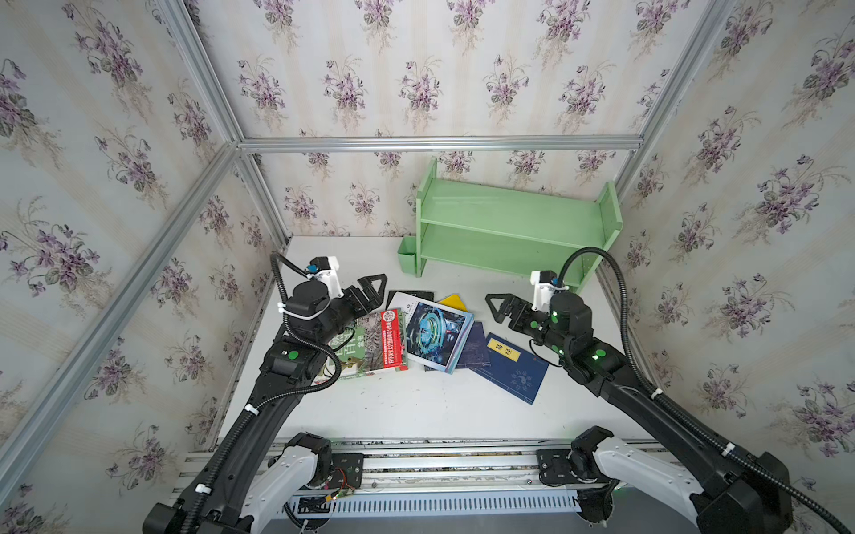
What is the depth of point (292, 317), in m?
0.527
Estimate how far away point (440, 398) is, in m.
0.856
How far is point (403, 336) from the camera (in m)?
0.913
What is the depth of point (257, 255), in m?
1.110
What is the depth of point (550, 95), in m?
0.922
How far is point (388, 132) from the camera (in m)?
1.018
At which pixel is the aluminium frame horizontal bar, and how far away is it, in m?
(376, 143), 1.018 m
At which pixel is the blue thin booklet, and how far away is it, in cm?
(521, 373), 89.2 cm
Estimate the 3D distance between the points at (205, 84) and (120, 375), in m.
0.694
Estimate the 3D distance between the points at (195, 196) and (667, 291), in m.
1.266
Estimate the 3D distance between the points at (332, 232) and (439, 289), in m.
0.494
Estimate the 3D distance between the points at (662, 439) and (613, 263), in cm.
26.7
